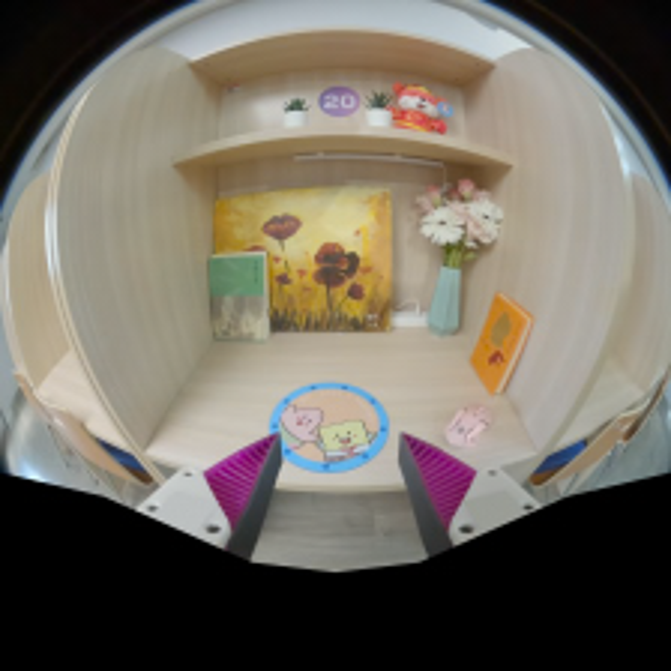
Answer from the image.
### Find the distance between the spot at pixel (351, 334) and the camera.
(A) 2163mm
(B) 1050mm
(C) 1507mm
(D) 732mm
(D) 732mm

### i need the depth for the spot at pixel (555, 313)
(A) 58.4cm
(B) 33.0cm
(B) 33.0cm

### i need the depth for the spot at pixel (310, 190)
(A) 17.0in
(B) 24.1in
(B) 24.1in

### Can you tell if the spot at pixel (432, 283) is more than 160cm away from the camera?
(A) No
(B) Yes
(A) No

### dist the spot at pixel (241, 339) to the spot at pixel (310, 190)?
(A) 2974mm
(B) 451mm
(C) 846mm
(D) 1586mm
(B) 451mm

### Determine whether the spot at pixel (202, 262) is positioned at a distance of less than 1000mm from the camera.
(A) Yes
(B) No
(A) Yes

